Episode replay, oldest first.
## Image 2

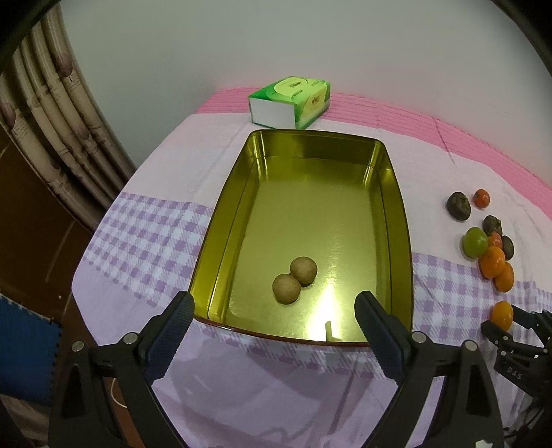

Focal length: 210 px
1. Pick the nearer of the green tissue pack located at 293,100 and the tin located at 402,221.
the tin
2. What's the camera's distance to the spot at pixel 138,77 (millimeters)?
460 millimetres
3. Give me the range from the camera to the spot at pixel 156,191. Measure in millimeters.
288 millimetres
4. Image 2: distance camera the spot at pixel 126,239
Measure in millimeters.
248 millimetres
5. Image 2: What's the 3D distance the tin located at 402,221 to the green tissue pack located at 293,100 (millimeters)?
235 millimetres
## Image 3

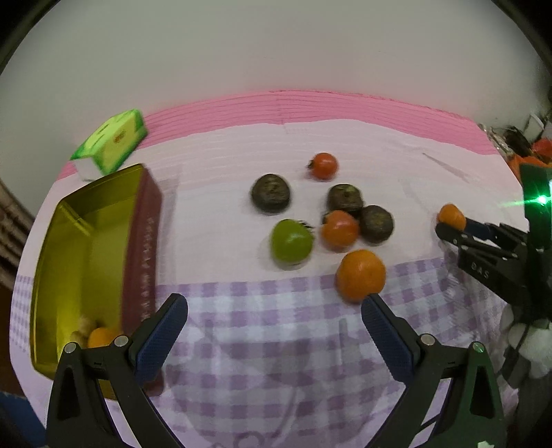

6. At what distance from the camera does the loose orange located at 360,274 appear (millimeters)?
152 millimetres
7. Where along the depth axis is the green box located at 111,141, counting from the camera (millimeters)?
245 millimetres
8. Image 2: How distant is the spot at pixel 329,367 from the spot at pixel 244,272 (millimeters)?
123 millimetres
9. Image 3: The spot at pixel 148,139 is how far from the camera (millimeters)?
317 millimetres
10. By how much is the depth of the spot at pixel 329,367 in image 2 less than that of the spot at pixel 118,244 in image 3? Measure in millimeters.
43 millimetres
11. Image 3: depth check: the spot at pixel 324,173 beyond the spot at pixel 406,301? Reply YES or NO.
YES
